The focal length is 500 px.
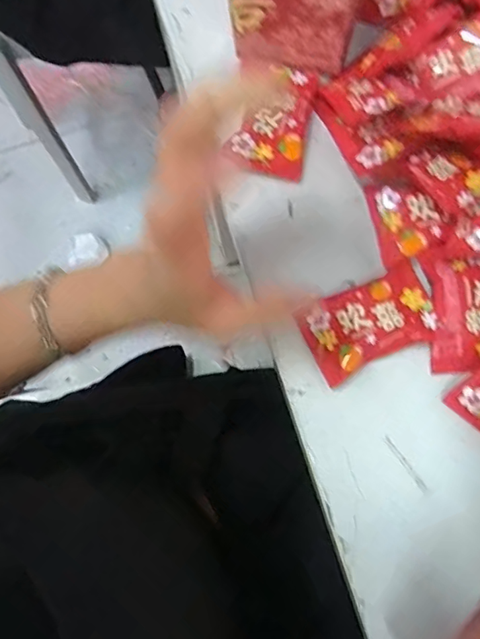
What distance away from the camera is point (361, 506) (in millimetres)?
297

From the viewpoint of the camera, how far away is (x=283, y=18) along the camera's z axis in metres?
0.31

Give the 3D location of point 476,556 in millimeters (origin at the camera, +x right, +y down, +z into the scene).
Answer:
(135, 136, 288)

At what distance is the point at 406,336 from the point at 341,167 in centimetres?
13.2

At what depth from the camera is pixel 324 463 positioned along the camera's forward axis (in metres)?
0.30

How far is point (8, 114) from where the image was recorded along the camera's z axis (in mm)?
1154

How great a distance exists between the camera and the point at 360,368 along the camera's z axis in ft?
1.03

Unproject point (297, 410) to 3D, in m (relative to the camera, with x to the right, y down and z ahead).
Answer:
(0.035, 0.056, 0.310)

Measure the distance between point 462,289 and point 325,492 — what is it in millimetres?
148

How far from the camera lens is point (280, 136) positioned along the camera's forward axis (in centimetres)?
33.6

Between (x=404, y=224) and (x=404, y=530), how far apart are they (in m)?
0.18

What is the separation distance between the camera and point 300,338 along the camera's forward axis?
314 millimetres

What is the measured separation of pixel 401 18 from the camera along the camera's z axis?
0.33m

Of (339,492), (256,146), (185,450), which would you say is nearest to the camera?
(339,492)

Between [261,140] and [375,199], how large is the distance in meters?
0.09

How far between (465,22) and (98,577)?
0.45 metres

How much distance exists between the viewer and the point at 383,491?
29.8cm

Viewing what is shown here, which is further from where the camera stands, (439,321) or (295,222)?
(295,222)

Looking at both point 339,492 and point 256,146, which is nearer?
point 339,492

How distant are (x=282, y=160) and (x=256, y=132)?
2.6 centimetres

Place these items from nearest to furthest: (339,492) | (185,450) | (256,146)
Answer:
(339,492), (256,146), (185,450)

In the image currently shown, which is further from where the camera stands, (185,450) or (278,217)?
(185,450)

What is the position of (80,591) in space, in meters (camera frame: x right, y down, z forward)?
(-0.111, 0.190, 0.351)
